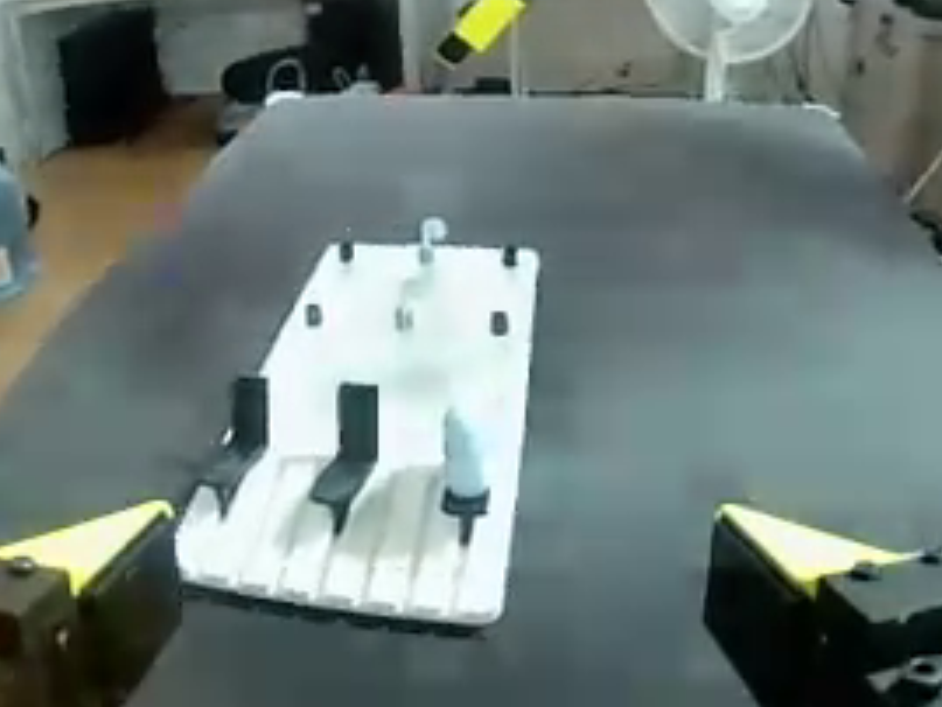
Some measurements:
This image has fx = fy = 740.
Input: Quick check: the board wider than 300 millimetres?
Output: no
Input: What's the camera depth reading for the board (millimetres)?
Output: around 448 millimetres
